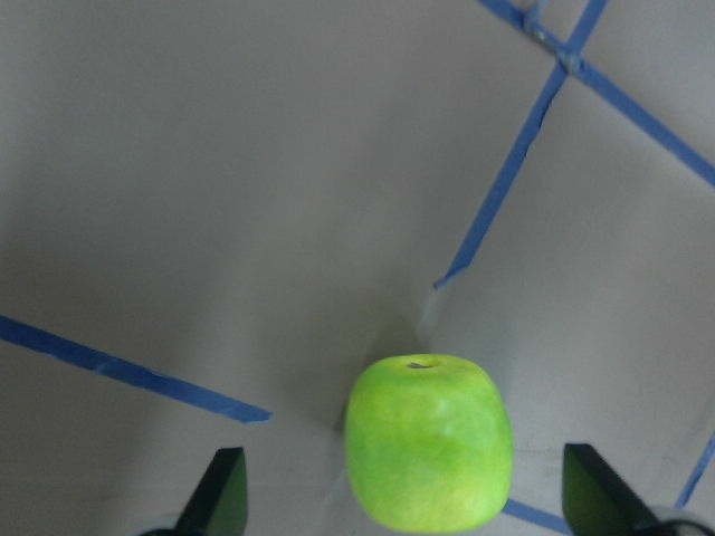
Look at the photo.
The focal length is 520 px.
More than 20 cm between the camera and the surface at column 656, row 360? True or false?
True
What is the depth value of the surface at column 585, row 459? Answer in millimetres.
About 132 mm
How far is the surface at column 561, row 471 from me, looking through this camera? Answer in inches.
About 14.1 in
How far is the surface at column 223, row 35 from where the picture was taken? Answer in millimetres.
About 246 mm
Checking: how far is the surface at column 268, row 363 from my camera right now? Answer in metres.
About 0.288 m
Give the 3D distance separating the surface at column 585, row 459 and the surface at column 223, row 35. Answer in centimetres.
About 23.2 cm
